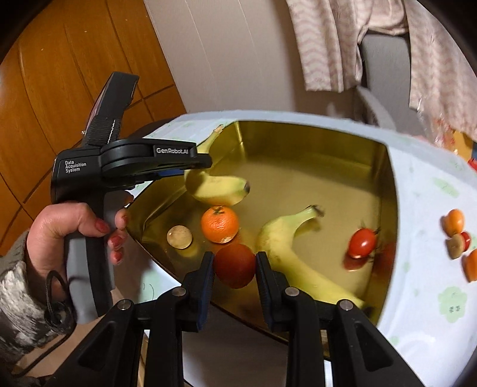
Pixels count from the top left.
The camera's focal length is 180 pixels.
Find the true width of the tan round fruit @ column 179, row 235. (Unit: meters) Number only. 0.029
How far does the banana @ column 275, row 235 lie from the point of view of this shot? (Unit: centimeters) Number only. 15.8
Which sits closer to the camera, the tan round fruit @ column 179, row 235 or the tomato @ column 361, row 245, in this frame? tomato
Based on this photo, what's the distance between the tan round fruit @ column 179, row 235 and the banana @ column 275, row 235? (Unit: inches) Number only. 4.0
